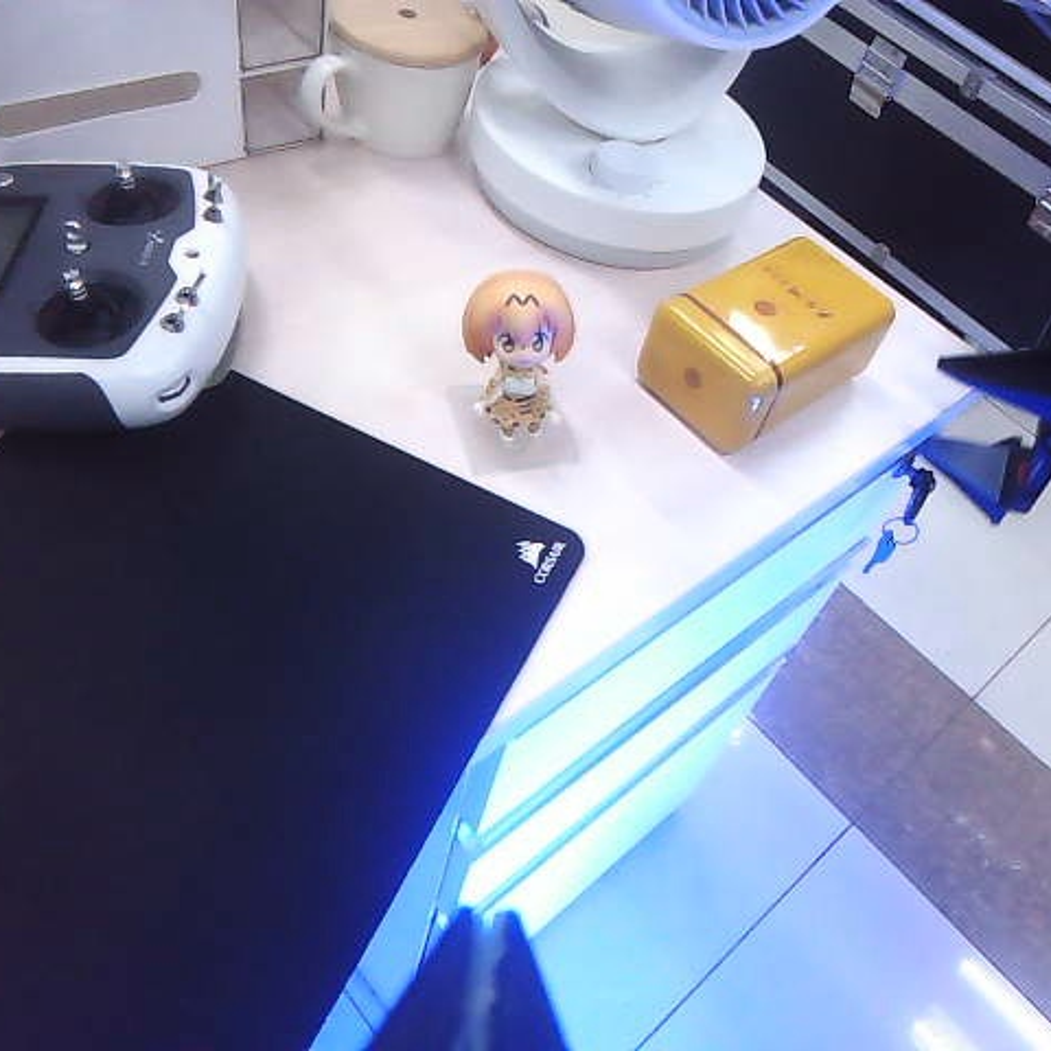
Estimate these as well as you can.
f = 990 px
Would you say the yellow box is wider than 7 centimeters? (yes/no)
Yes
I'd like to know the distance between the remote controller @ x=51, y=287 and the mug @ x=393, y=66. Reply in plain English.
The distance of the remote controller from the mug is about 27.1 centimeters.
